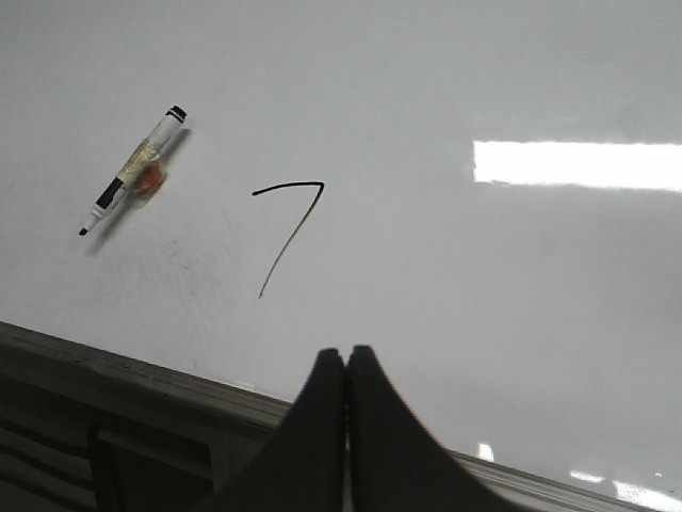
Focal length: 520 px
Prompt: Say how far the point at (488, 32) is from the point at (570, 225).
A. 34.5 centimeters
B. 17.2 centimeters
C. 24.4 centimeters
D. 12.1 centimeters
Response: B

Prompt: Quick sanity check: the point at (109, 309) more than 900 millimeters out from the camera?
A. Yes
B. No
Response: B

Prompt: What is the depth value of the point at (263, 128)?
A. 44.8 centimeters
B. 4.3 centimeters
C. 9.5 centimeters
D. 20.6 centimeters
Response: A

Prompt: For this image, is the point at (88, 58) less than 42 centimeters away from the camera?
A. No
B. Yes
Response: A

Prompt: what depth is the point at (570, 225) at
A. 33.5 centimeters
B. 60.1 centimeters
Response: A

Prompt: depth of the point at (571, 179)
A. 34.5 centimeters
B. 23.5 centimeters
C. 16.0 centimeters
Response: A

